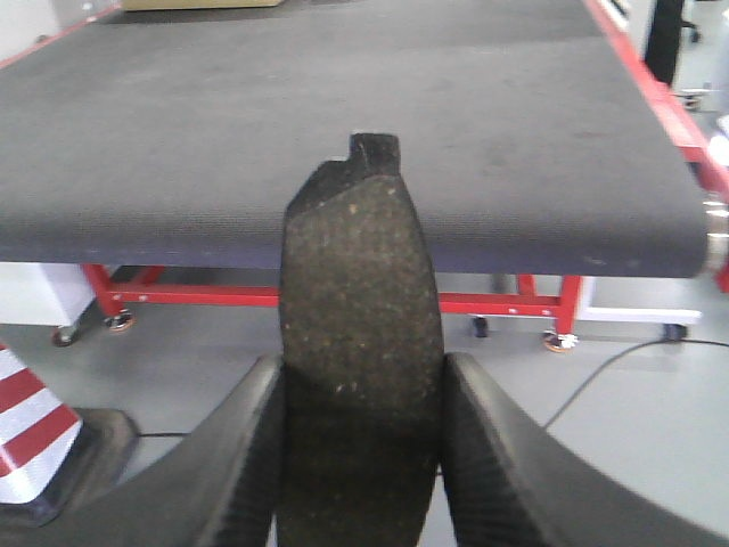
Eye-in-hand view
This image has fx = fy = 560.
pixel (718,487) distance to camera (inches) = 49.1
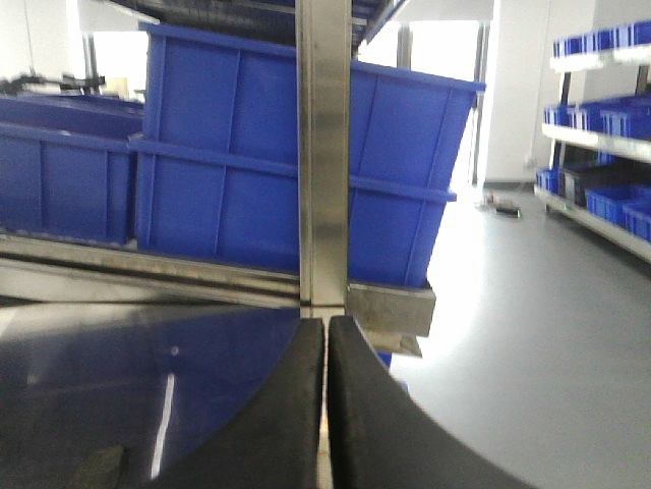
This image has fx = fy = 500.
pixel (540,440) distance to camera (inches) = 69.8
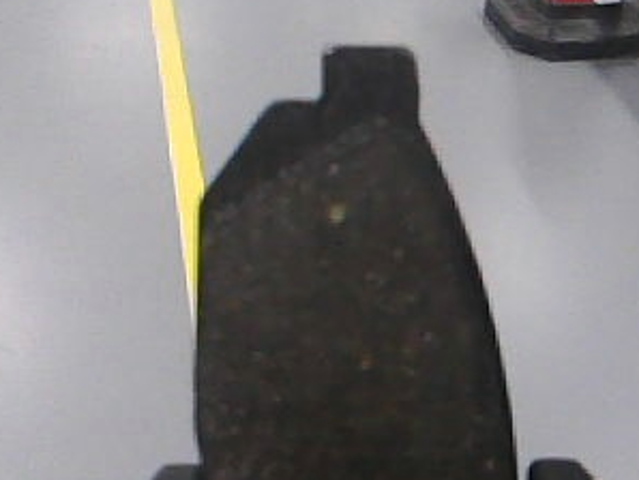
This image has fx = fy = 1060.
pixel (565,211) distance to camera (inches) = 80.6
